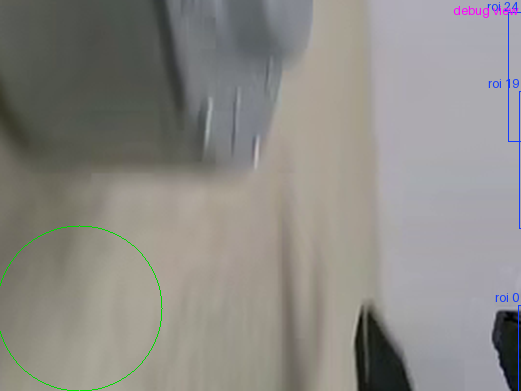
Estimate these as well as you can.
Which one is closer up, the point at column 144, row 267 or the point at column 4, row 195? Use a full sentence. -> Measured from the camera, the closer of the point at column 144, row 267 and the point at column 4, row 195 is the point at column 4, row 195.
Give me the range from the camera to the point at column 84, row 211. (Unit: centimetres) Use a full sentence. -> The estimated depth of the point at column 84, row 211 from the camera is 14cm.
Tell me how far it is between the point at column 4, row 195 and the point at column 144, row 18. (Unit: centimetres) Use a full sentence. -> distance from the point at column 4, row 195 to the point at column 144, row 18 is roughly 4cm
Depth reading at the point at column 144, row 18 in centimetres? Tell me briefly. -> The depth of the point at column 144, row 18 is 9cm.
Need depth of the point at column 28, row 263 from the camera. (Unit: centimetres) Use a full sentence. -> In camera coordinates, the point at column 28, row 263 has a depth of 11cm.
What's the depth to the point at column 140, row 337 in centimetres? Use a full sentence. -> Looking through the camera, the point at column 140, row 337 is about 16cm away.
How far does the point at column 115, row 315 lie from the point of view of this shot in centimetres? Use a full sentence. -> The scene depth at the point at column 115, row 315 is 15cm.
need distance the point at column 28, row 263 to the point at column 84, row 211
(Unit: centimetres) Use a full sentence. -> The segment joining the point at column 28, row 263 and the point at column 84, row 211 has a length of 2cm.
